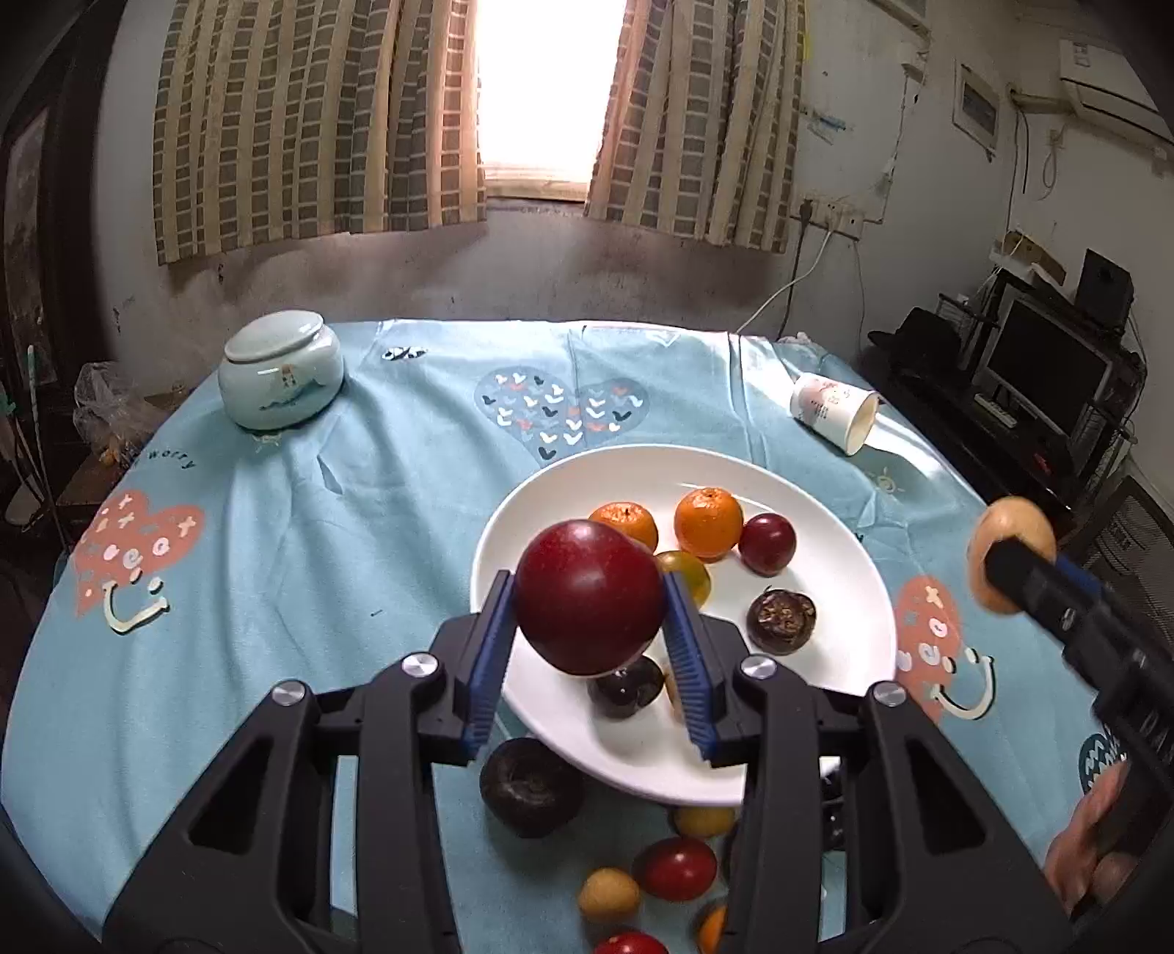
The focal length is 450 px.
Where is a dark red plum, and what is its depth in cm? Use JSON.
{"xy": [588, 596], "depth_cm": 9.9}
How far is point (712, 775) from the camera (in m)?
0.17
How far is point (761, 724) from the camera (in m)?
0.06
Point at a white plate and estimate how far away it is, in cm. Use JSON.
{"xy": [866, 587], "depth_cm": 25.0}
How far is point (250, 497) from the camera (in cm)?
28.1
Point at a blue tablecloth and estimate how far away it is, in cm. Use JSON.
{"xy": [352, 557], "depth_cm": 26.1}
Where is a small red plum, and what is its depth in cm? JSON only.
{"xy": [767, 543], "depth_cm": 27.0}
